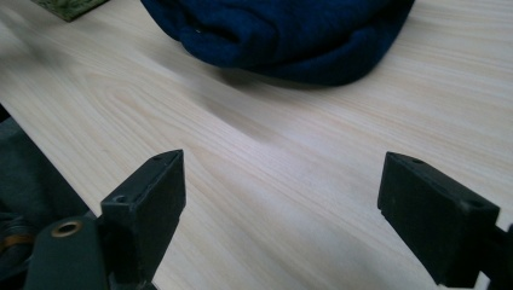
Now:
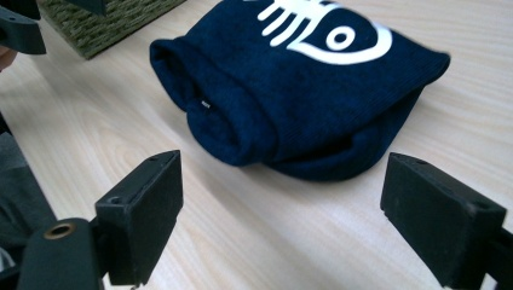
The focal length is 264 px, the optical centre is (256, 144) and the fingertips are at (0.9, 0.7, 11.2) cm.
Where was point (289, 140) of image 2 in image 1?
[289, 33]
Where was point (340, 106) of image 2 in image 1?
[336, 6]
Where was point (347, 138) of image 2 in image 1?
[347, 34]
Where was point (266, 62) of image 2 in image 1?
out of view
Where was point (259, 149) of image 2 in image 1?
[260, 38]
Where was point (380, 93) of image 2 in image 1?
out of view
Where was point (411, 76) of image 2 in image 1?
out of view
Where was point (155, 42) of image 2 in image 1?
out of view
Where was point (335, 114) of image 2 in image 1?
[333, 11]
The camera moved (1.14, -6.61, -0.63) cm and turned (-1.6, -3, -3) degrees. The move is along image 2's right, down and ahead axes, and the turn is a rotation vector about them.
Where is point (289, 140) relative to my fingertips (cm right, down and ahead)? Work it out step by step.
Match in image 1: (289, 33)
Lens distortion: small
Corrected for the turn = (289, 33) rotated by (1.6, 3, 3) degrees = (310, 26)
Shift in y = 26 - 140 = -114 px
Pixels from centre = 26 - 144 = -118 px
Depth = (focal length * move down - pixels from centre * move ahead) / shift = (264 * (-6.61) - (-118) * (-0.63)) / (-114) = (-1745.04 - 74.34) / (-114) = -1819.38 / (-114) = 16.0 cm
Right of the camera = (x - centre x) * depth / focal length = (289 - 256) * 16.0 / 264 = 2.0 cm
Down from the camera = (y - centre y) * depth / focal length = (140 - 144) * 16.0 / 264 = -0.2 cm
Offset = (right, down, depth) - fingertips = (2.0, -0.2, 16.0) - (0.9, 0.7, 11.2) = (1.1, -0.9, 4.8) cm
Between the fingers? no
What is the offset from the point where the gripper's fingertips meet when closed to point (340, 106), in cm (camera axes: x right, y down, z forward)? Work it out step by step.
Match in image 1: (336, 6)
Lens distortion: small
Corrected for the turn = (336, 6) rotated by (1.6, 3, 3) degrees = (360, -1)
Shift in y = -1 - 106 = -107 px
Pixels from centre = -1 - 144 = -145 px
Depth = (focal length * move down - pixels from centre * move ahead) / shift = (264 * (-6.61) - (-145) * (-0.63)) / (-107) = (-1745.04 - 91.35) / (-107) = -1836.39 / (-107) = 17.2 cm
Right of the camera = (x - centre x) * depth / focal length = (340 - 256) * 17.2 / 264 = 5.5 cm
Down from the camera = (y - centre y) * depth / focal length = (106 - 144) * 17.2 / 264 = -2.5 cm
Offset = (right, down, depth) - fingertips = (5.5, -2.5, 17.2) - (0.9, 0.7, 11.2) = (4.6, -3.2, 6.0) cm
Between the fingers? no
